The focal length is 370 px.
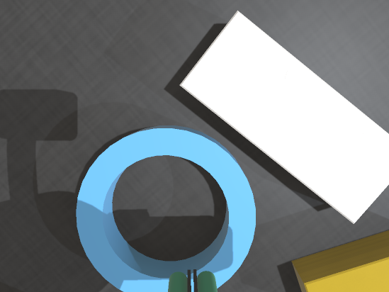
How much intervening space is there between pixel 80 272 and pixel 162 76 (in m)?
0.14

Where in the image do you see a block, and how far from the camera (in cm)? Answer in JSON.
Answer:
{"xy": [363, 274], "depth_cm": 21.5}

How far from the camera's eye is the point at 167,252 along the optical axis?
249mm

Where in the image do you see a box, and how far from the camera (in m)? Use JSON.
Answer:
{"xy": [295, 117], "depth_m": 0.202}

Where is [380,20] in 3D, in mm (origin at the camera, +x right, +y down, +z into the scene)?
(115, -77, 227)

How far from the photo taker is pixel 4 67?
0.24 metres

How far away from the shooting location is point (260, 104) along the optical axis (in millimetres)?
201

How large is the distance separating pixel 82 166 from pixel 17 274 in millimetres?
88

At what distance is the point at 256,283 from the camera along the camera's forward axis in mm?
250

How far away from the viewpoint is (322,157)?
204 millimetres

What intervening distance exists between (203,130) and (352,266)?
0.394 feet

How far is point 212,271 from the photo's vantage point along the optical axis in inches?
8.84

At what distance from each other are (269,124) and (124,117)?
0.09 m

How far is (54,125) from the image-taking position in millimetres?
240

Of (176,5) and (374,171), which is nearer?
(374,171)

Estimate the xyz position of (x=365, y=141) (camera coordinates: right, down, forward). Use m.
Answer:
(0.094, -0.003, 0.202)

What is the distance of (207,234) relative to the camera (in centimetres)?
24.7
